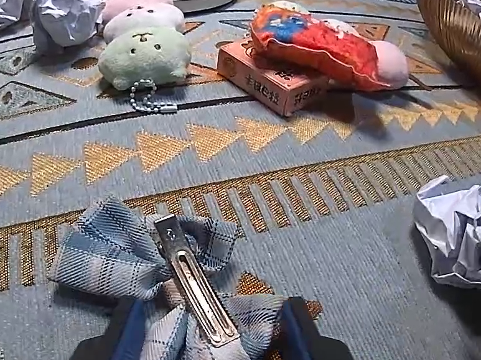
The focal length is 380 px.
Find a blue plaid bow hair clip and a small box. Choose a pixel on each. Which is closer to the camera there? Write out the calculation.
Blue plaid bow hair clip: pixel (107, 254), depth ≈ 13.0 cm
Small box: pixel (287, 89), depth ≈ 19.4 cm
Comparison: 13.0 < 19.4
Answer: blue plaid bow hair clip
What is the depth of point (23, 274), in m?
0.135
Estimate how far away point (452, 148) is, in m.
0.209
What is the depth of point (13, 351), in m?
0.115
